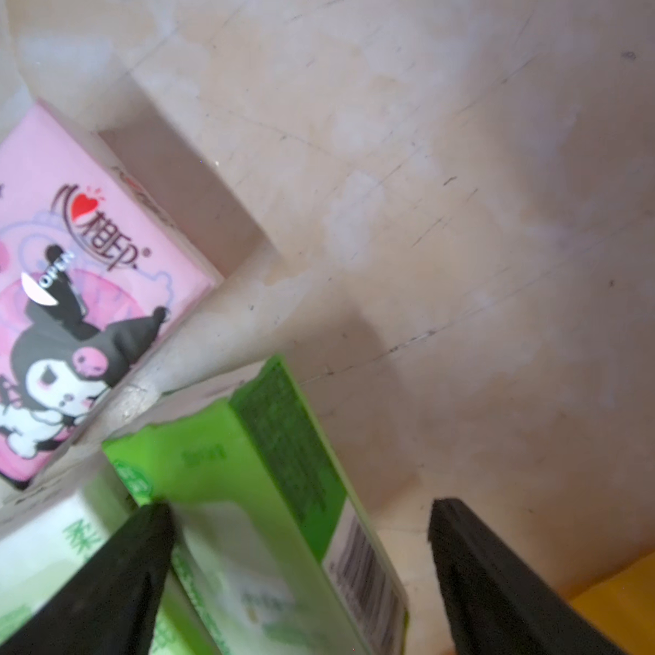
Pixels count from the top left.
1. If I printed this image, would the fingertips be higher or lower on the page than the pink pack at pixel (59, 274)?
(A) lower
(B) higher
A
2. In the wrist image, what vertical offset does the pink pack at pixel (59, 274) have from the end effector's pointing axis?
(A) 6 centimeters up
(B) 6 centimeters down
A
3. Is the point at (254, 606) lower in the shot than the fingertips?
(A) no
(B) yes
B
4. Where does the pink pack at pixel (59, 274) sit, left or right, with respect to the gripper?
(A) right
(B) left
B
